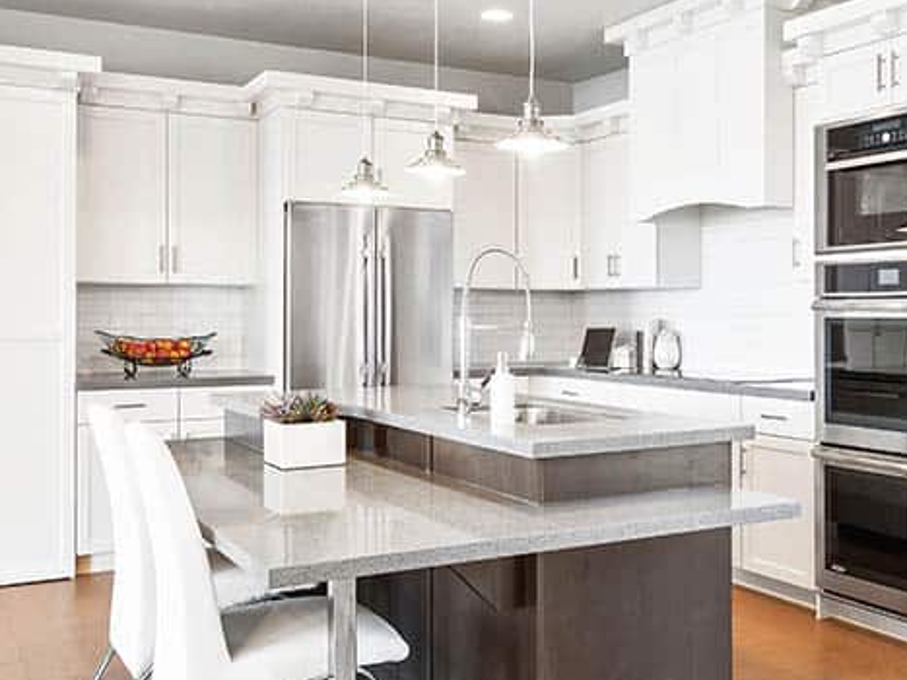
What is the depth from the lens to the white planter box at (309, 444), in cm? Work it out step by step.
Edge pixels: (262, 445), (347, 444)
Real size parallel to the image plane: about 26.2 cm
Size in the image = sqrt((347 - 262)^2 + (445 - 444)^2) = 85 px
Focal length: about 1100 px
Distance from the camera = focal length * real size / size in the image = 1100 * 26.2 / 85 = 339.1 cm
